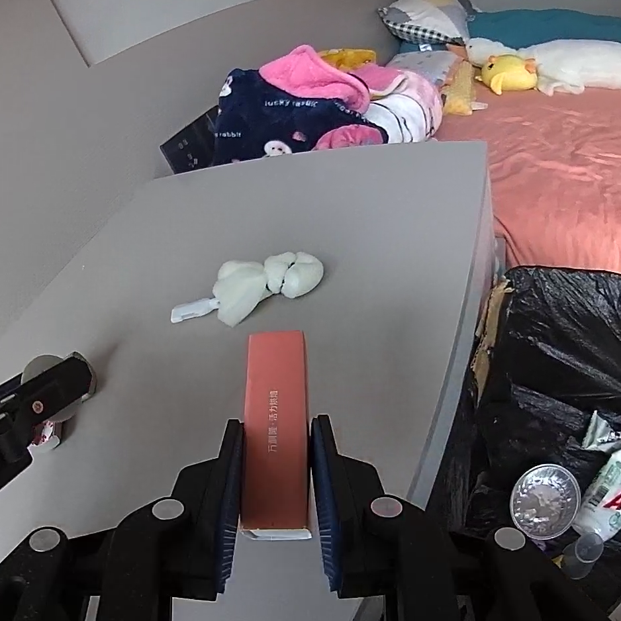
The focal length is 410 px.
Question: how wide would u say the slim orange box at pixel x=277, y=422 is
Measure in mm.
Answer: 18 mm

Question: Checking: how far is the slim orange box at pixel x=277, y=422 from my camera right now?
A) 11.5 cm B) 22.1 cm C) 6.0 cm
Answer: A

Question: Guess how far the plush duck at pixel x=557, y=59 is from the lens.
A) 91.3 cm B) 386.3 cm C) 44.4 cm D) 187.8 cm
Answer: A

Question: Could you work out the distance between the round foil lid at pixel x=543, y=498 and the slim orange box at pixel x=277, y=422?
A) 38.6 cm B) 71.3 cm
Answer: A

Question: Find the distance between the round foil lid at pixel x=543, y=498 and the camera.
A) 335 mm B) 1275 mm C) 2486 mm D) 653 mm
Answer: A

